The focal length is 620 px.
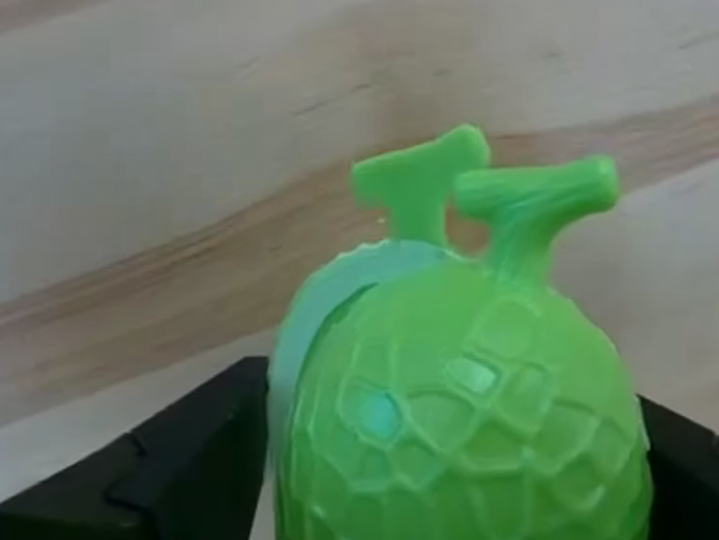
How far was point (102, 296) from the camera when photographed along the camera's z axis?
104mm

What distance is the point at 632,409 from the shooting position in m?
0.072

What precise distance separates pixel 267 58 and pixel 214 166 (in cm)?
1.9

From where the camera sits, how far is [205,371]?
0.109m

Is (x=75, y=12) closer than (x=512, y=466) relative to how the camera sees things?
No

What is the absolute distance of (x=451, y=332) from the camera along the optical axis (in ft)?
0.231

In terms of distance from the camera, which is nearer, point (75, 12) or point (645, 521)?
point (645, 521)

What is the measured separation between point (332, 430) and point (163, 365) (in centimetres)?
5.0

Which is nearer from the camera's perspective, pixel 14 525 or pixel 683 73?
pixel 14 525

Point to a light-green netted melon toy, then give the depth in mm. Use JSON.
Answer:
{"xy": [460, 447], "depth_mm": 63}

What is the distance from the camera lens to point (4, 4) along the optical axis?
0.091m

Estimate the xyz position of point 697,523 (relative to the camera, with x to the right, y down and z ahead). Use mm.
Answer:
(36, 27, 65)

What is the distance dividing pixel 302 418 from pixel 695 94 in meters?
0.086

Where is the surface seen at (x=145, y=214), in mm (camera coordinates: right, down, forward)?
(-35, -9, 101)

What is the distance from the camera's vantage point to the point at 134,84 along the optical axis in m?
0.096

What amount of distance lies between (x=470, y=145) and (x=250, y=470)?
58 millimetres

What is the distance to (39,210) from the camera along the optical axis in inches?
3.91

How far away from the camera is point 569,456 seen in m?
0.064
